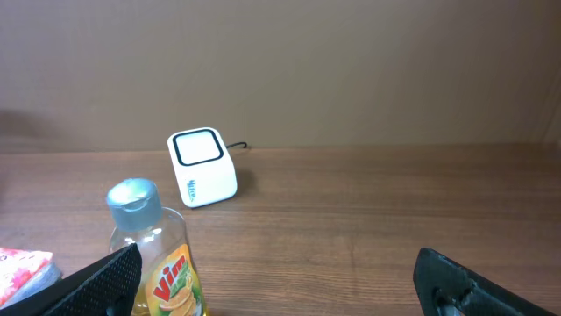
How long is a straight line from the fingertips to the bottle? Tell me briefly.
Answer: 12.8 centimeters, roughly.
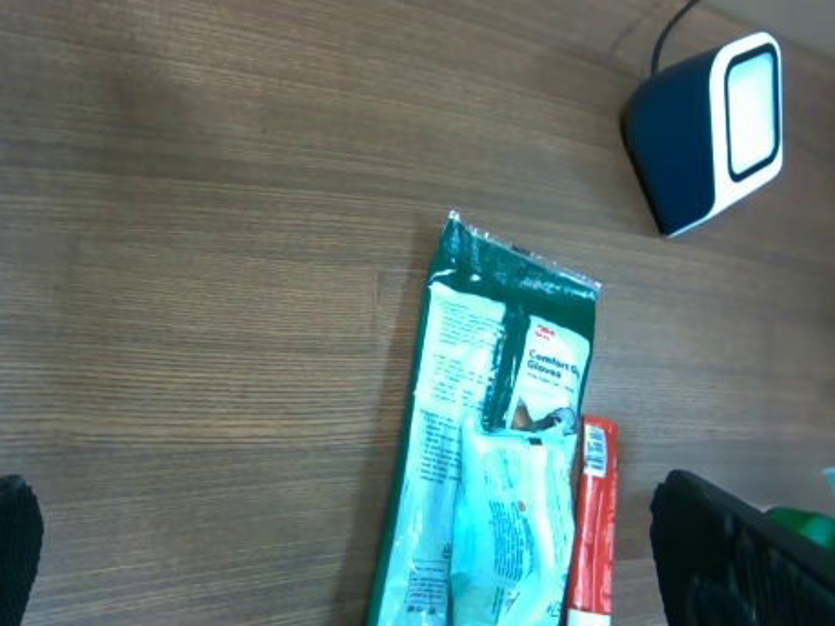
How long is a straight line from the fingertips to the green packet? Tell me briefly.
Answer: 29.7 centimeters, roughly.
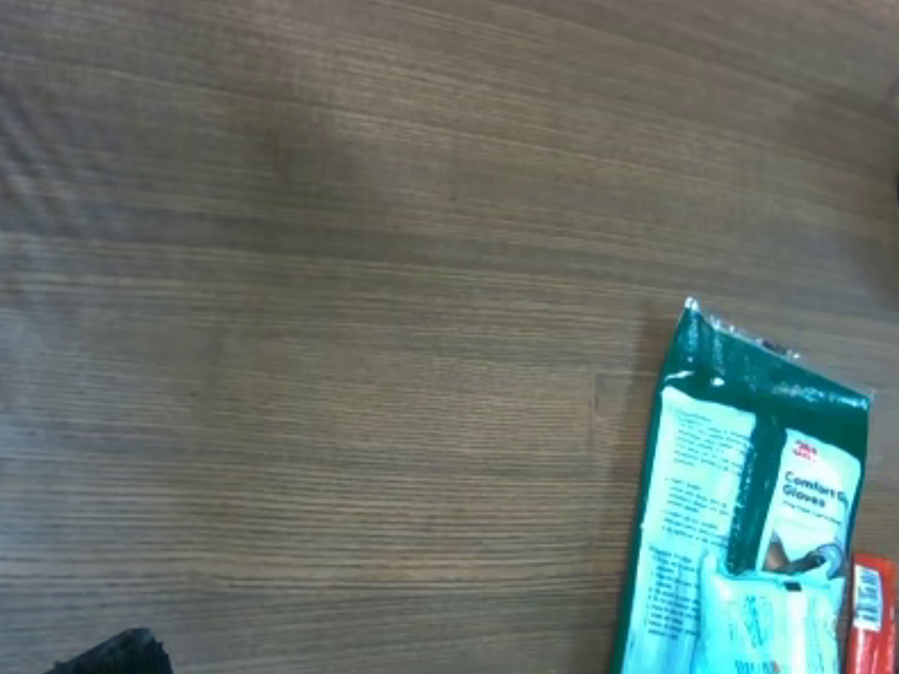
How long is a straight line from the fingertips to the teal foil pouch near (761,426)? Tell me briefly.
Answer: 29.5 centimeters, roughly.
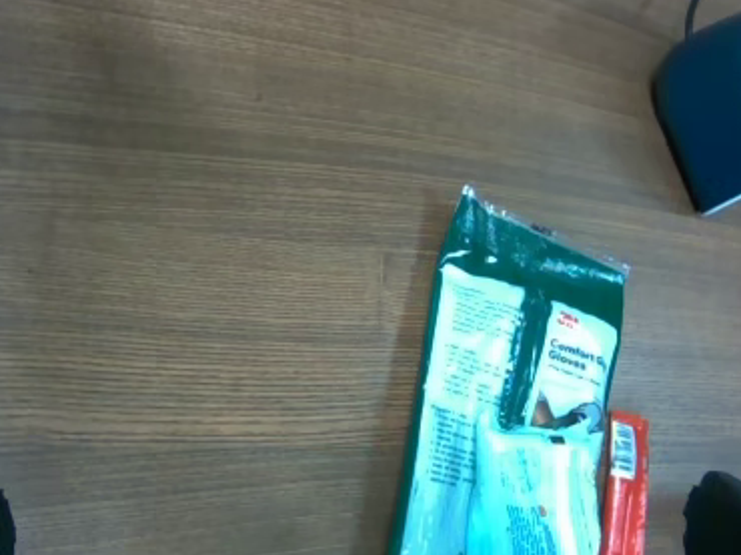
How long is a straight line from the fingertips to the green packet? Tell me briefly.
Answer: 29.5 centimeters, roughly.
